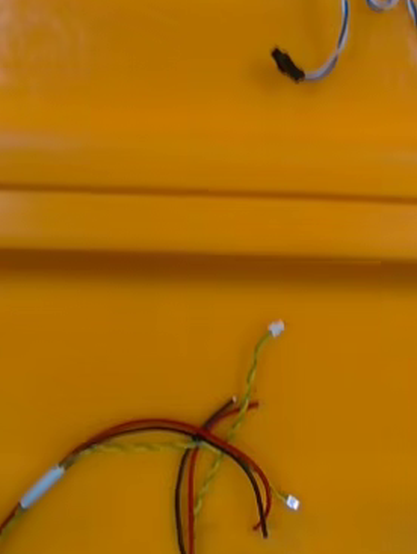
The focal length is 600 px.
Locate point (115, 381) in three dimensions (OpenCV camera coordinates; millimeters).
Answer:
(-36, 41, 232)

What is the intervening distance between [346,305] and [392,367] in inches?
1.23

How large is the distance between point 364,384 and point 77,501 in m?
0.125

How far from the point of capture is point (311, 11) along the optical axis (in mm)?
222

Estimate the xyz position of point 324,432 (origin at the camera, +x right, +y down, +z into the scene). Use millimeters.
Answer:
(46, 63, 232)

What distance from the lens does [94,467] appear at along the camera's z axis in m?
0.234

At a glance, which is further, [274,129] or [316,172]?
[274,129]

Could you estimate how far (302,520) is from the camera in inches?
9.26

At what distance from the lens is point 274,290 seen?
0.749ft

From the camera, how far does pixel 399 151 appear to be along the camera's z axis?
16.3 centimetres

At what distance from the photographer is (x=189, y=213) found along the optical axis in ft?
0.538

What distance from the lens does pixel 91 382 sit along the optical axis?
232mm

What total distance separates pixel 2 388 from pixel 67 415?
0.088ft

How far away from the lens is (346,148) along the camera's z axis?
0.536 feet

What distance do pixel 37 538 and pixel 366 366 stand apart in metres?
0.151

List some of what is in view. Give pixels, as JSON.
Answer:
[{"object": "cables", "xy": [186, 509]}]

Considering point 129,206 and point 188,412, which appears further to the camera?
point 188,412
